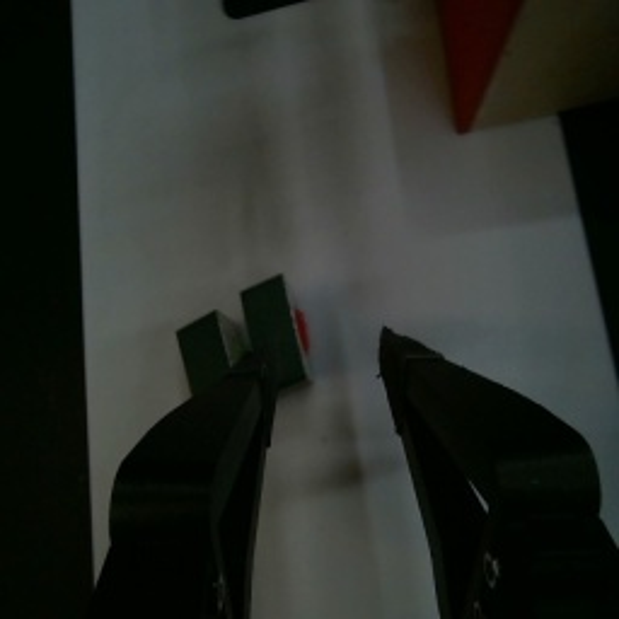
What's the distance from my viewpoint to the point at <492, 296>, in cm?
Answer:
I'd say 19.5 cm.
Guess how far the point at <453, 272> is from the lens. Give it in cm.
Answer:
Estimated at 19.8 cm.
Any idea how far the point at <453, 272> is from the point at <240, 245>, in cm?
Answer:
About 11.5 cm, straight-line.
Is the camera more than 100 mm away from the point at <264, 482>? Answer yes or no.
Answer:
yes
